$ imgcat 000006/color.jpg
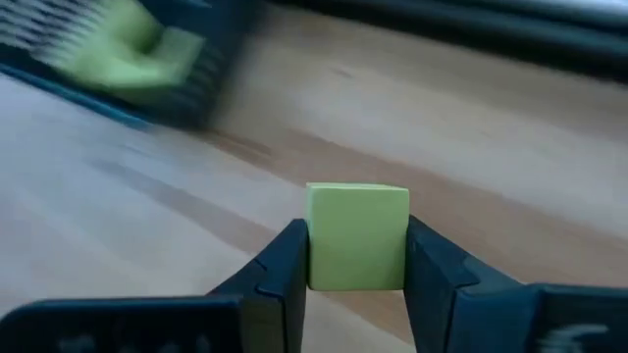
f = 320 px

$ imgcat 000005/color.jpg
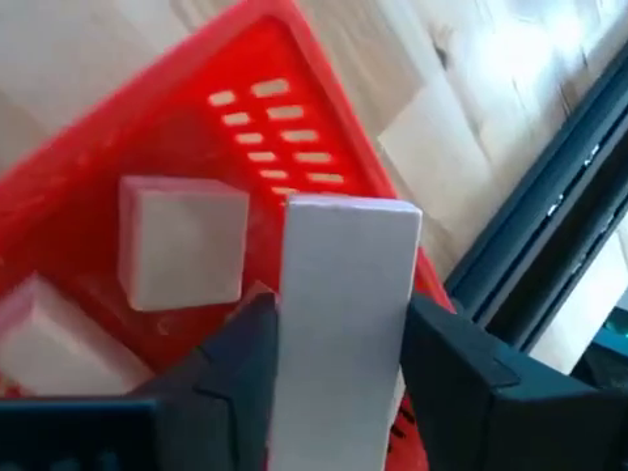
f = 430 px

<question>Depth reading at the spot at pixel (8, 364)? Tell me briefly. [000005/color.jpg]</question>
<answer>I'd say 99 millimetres.</answer>
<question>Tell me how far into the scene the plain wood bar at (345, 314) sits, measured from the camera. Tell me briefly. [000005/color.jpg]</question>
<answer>I'd say 93 millimetres.</answer>
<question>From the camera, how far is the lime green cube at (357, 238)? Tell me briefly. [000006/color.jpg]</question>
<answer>It's about 94 millimetres away.</answer>
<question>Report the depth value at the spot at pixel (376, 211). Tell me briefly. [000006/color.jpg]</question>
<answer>Looks like 95 millimetres.</answer>
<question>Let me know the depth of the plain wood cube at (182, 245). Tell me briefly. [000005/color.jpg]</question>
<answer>Looks like 116 millimetres.</answer>
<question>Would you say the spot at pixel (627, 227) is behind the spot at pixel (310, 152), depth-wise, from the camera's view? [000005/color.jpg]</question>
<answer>Yes</answer>
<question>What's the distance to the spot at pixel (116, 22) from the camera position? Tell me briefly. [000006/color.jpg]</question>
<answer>I'd estimate 184 millimetres.</answer>
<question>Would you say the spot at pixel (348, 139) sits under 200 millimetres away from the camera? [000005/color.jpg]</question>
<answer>Yes</answer>
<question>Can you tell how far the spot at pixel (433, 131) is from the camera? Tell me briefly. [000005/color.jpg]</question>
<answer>Around 190 millimetres.</answer>
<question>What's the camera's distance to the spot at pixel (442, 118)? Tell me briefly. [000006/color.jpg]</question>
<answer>About 156 millimetres from the camera.</answer>
